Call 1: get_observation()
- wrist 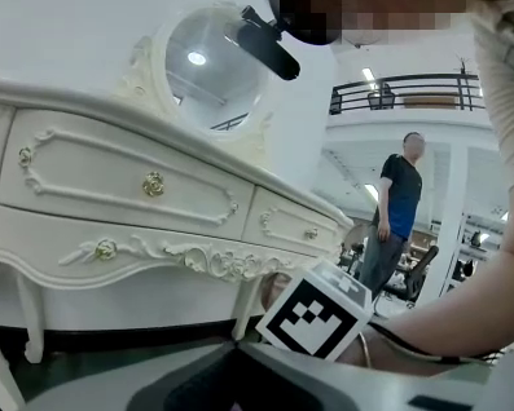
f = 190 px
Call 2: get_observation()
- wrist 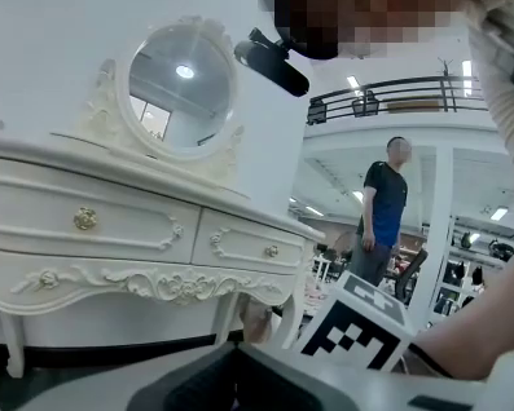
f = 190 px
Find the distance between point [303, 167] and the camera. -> 4384 millimetres
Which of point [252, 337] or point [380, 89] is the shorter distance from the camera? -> Point [252, 337]
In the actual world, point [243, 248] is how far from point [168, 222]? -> 188 millimetres
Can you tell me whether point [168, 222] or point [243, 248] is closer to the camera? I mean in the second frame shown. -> Point [168, 222]
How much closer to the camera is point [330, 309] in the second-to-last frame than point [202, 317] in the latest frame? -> 713 millimetres
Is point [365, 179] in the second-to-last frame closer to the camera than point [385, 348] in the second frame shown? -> No
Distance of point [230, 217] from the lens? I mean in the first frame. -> 363 millimetres
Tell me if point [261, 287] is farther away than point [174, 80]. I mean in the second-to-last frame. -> Yes
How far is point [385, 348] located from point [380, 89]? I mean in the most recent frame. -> 4277 millimetres
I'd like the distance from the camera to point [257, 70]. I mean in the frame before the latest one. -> 887 millimetres
